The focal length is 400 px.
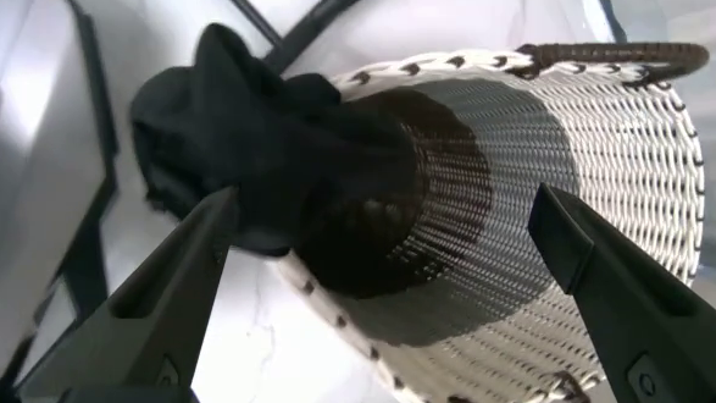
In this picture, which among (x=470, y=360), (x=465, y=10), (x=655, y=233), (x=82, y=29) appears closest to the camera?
(x=82, y=29)

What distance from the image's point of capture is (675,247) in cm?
47.6

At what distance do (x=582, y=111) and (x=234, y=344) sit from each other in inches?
24.64

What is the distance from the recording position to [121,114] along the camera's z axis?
54.6cm

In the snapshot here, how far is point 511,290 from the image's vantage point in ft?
1.880

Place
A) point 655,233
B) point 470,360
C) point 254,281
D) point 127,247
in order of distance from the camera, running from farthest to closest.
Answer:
point 254,281
point 127,247
point 655,233
point 470,360

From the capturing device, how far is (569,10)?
2.970 ft

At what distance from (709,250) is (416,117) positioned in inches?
45.57

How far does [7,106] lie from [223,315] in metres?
0.445

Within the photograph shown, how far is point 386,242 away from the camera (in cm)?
74.9

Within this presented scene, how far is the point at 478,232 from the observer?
2.276ft

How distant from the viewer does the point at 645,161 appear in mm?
447

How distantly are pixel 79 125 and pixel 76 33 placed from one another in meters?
0.073

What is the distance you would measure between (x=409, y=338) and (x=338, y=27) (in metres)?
0.532

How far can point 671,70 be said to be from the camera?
0.289m

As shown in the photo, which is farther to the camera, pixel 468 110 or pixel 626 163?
pixel 468 110

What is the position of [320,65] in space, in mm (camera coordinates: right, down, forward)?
(-67, -238, 693)

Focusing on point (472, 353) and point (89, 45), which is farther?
point (472, 353)

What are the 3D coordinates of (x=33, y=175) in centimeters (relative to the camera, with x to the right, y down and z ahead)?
(-26.2, -2.1, 31.3)

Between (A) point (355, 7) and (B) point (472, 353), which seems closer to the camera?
(B) point (472, 353)

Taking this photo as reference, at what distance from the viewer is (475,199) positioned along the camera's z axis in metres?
0.700

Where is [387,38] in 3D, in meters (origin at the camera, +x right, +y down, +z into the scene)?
(0.054, -0.306, 0.743)

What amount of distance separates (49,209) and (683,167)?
2.017ft
